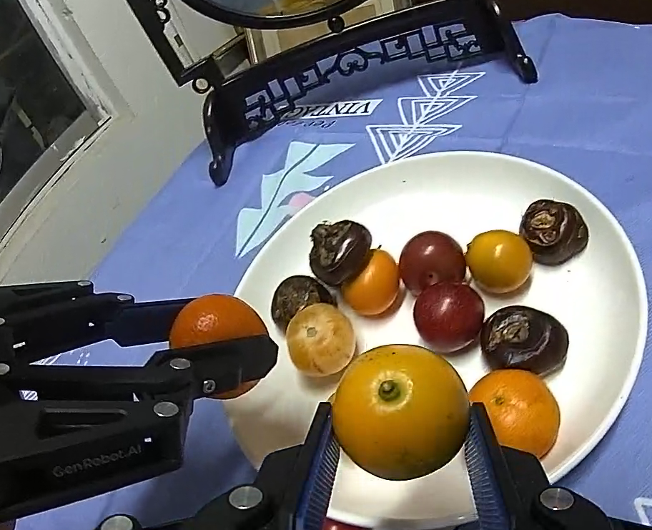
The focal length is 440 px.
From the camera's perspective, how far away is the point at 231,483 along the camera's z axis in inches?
9.75

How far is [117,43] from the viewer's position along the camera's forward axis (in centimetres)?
115.8

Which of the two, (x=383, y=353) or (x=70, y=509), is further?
(x=70, y=509)

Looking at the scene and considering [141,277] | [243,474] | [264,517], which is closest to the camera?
[264,517]

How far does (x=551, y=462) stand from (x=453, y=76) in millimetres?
447

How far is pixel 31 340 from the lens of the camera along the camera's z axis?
0.489 feet

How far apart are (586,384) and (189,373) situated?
0.18 meters

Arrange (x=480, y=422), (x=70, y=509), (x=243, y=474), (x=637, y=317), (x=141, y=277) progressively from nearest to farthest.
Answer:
(x=480, y=422) < (x=637, y=317) < (x=243, y=474) < (x=70, y=509) < (x=141, y=277)

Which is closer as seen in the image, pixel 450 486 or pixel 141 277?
pixel 450 486

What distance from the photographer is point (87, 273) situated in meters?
1.23

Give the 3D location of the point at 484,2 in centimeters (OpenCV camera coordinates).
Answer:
(16.2, -30.1, 40.9)

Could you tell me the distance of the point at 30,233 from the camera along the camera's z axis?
1077mm

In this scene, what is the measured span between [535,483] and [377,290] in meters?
0.19

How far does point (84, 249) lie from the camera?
3.984 feet

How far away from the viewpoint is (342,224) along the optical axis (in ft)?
0.85

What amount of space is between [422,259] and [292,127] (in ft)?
1.10

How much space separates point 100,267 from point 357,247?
399 millimetres

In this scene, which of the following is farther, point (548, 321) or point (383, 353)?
point (548, 321)

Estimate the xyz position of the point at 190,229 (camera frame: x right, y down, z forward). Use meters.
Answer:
(-0.151, -0.041, 0.472)

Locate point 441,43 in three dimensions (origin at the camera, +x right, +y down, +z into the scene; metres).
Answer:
(0.125, -0.265, 0.463)

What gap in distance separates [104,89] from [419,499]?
1.45 meters

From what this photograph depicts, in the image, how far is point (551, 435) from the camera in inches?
6.23

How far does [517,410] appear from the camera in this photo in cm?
16.1
